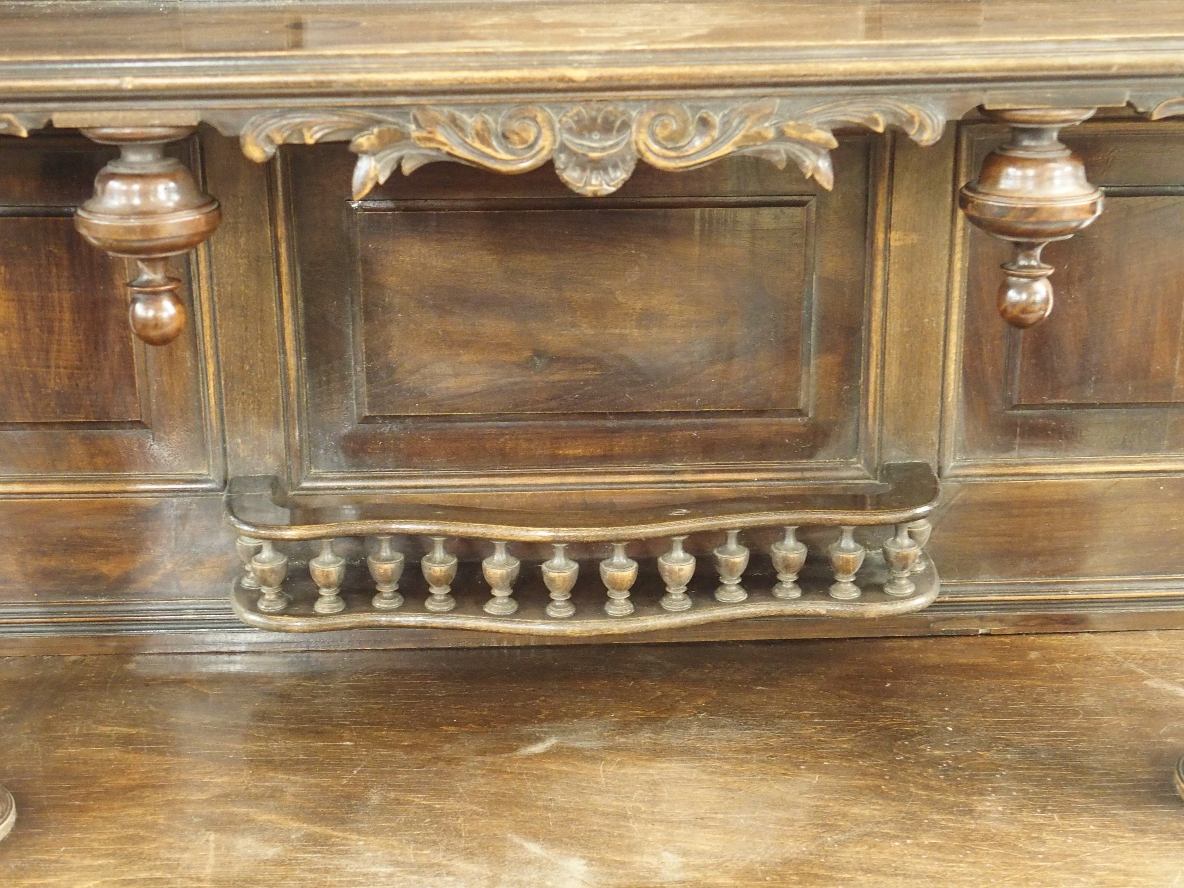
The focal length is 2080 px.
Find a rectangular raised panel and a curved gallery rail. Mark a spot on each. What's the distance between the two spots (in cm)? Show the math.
Rectangular raised panel: pixel (583, 326), depth ≈ 152.5 cm
Curved gallery rail: pixel (587, 528), depth ≈ 148.0 cm
Difference across the image ≈ 14.7 cm
Depth difference = 152.5 - 148.0 = 4.5 cm
Distance = √(difference across the image² + depth difference²) = √(14.7² + 4.5²) = 15.4 cm
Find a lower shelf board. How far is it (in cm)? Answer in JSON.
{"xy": [591, 604], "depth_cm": 151.8}
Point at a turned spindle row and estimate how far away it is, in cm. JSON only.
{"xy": [568, 571], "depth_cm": 149.0}
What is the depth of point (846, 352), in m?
1.542
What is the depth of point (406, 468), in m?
1.554
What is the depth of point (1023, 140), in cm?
127.3
